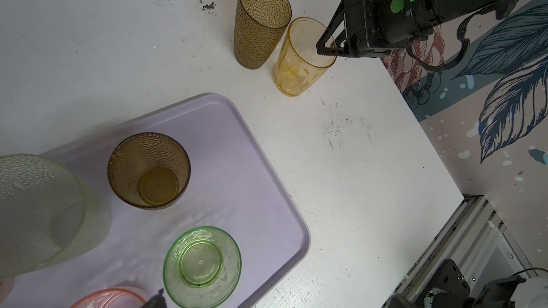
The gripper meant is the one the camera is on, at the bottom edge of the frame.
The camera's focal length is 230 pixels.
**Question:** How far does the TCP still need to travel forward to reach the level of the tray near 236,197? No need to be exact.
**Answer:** Ignoring sideways offset, the tray near 236,197 is ahead of the fingertips along the approach axis by 0.22m.

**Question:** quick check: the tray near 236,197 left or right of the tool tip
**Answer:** To grasp the tray near 236,197, the jaws have to slide left.

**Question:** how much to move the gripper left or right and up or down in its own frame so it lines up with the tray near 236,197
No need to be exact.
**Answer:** The in-plane displacement from the gripper axis to the tray near 236,197 amounts to 0.05m left and 0.08m down.

